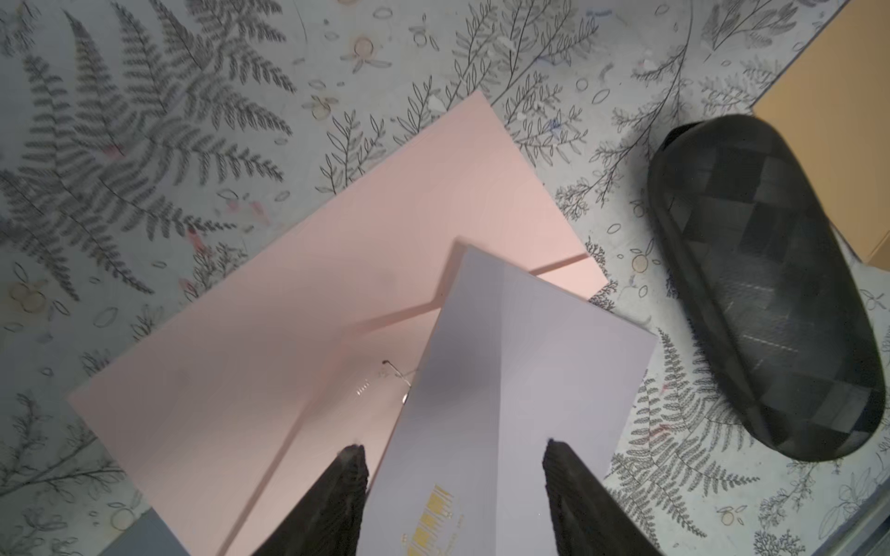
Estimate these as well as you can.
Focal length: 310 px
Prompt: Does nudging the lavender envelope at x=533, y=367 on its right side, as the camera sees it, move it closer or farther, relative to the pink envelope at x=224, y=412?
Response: closer

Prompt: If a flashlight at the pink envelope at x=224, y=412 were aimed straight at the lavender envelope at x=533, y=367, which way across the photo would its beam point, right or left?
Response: right

